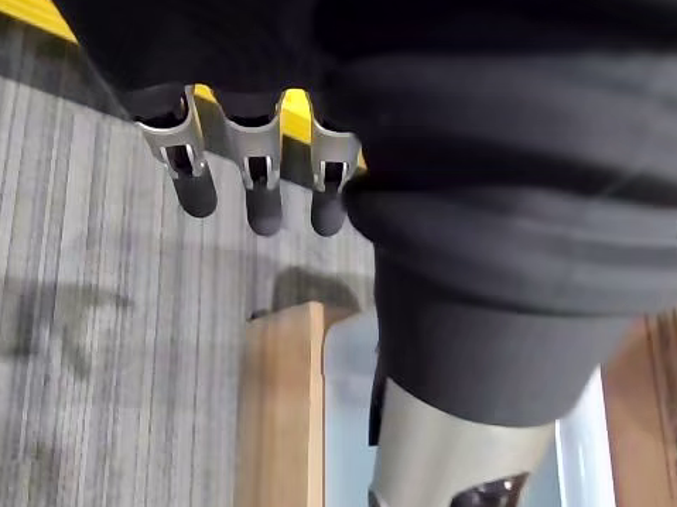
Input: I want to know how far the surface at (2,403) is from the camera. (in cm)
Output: about 45.7 cm
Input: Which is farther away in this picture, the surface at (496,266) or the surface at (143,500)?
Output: the surface at (143,500)
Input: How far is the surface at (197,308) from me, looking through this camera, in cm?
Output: about 60.2 cm
